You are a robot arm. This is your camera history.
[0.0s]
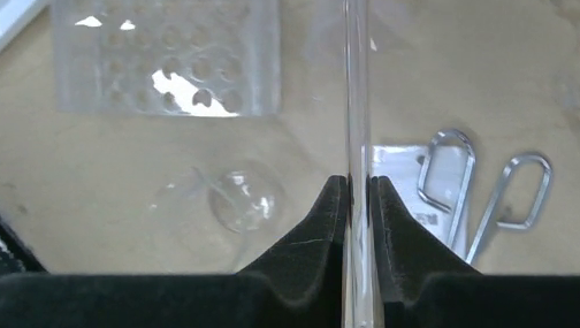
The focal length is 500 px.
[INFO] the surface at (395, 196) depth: 5in
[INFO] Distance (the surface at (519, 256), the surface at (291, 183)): 6in
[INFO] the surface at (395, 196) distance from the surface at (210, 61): 9in
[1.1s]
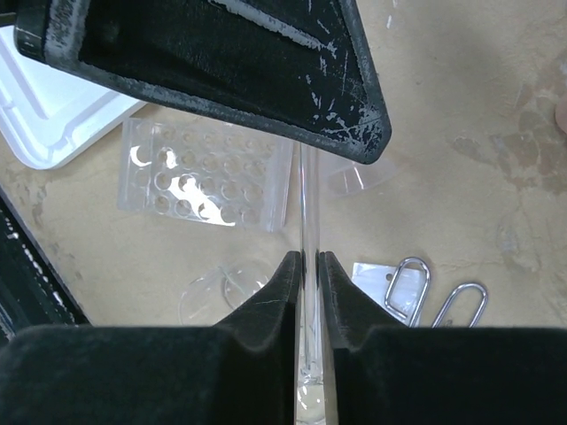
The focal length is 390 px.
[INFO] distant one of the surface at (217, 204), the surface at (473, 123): the surface at (217, 204)
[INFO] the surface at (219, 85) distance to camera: 4in
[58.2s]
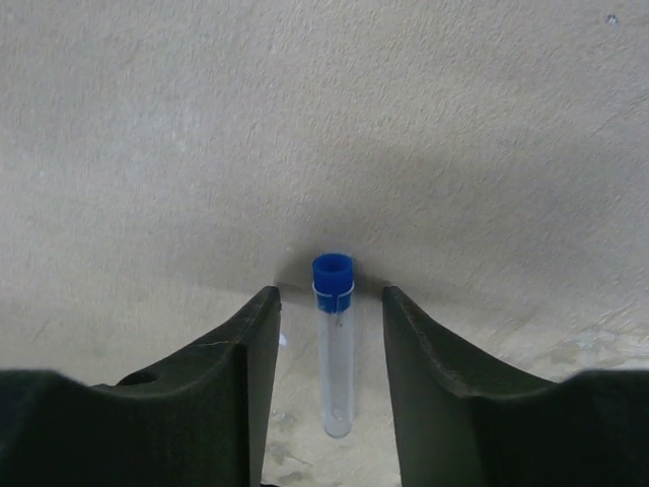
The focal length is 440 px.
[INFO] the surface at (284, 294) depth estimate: 6in
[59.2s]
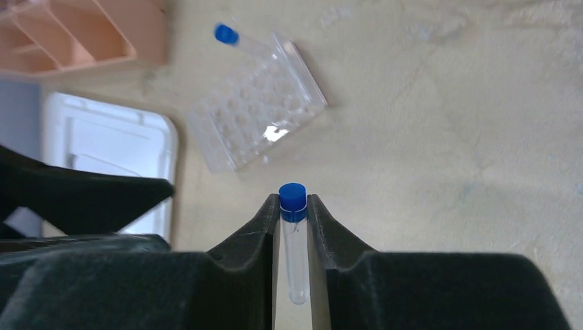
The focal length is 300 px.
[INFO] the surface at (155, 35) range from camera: 14in
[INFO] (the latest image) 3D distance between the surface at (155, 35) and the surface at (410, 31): 11in
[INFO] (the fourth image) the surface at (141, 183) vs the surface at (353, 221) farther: the surface at (353, 221)
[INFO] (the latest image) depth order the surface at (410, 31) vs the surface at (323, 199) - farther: the surface at (323, 199)
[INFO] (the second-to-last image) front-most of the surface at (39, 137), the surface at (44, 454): the surface at (44, 454)
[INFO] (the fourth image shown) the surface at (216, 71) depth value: 13in
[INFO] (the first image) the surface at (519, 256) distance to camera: 12in
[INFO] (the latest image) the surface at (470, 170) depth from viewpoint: 9in
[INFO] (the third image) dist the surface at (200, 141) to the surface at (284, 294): 2in
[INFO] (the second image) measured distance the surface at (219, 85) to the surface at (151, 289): 12in
